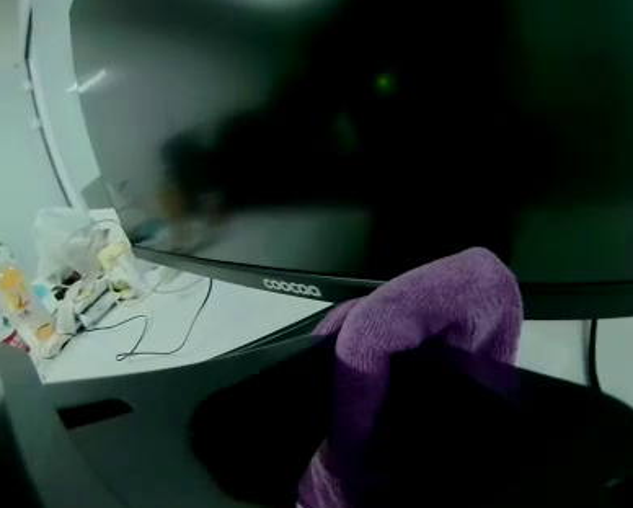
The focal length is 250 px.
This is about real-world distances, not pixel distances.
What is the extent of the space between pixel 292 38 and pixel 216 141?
0.235ft

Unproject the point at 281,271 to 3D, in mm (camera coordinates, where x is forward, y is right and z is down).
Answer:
(154, -22, 11)

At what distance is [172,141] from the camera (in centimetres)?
14.6

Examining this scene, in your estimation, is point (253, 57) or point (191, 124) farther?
point (191, 124)

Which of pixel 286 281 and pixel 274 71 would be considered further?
pixel 286 281

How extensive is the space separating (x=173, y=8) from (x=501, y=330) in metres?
0.222

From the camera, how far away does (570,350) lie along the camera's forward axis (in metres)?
0.143

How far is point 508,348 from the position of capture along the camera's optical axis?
0.080 metres

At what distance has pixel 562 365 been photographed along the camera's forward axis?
0.459ft

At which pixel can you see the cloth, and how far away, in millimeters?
(405, 312), 88 millimeters

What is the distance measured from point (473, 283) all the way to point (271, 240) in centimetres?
11.1

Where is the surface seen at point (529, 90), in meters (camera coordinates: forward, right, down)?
(0.046, 0.063, -0.047)

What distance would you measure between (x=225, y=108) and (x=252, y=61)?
30 mm

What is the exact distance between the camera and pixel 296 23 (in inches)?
2.74

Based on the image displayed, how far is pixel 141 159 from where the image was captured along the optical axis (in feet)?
0.593

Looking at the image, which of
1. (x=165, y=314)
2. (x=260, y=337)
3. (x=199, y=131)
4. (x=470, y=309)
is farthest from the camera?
(x=165, y=314)

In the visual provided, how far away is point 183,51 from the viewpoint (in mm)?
103

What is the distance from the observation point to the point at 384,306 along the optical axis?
90 millimetres
